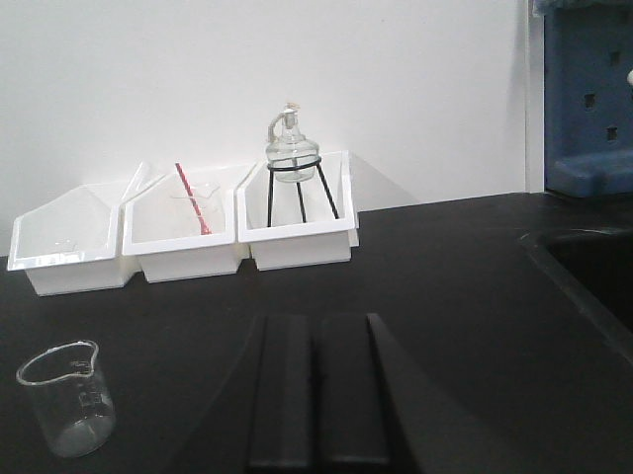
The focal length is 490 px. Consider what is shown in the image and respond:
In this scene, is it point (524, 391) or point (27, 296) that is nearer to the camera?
point (524, 391)

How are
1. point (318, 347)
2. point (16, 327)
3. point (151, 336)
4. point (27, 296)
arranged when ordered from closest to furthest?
point (318, 347)
point (151, 336)
point (16, 327)
point (27, 296)

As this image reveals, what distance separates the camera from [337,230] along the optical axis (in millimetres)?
614

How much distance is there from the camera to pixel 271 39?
770 millimetres

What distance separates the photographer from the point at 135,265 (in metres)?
0.718

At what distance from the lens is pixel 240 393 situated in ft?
0.281

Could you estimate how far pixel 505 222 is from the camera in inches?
27.97

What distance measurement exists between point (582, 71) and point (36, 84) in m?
0.860

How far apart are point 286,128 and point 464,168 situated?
0.328 m

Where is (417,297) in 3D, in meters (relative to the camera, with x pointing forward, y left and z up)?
(0.541, -0.114, -0.085)

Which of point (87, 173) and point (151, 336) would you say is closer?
point (151, 336)

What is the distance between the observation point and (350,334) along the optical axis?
0.346 ft

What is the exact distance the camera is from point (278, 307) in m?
0.564

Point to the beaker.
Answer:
(66,397)

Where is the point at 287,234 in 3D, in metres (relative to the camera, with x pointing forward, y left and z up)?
(0.624, 0.036, -0.018)

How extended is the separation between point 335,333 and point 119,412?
1.280ft

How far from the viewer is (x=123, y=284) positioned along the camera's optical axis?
688mm

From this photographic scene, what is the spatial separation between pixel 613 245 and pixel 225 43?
2.041 ft
